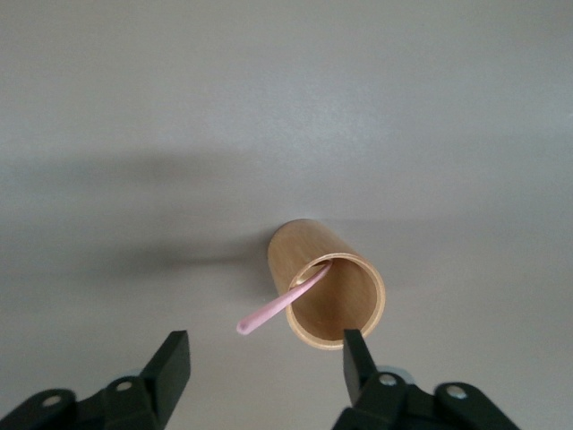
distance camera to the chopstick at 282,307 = 229 mm
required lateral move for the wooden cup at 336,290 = right
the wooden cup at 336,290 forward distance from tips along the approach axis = 179 mm
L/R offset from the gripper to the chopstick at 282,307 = 7 mm to the right
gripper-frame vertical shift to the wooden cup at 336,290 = 36 mm down
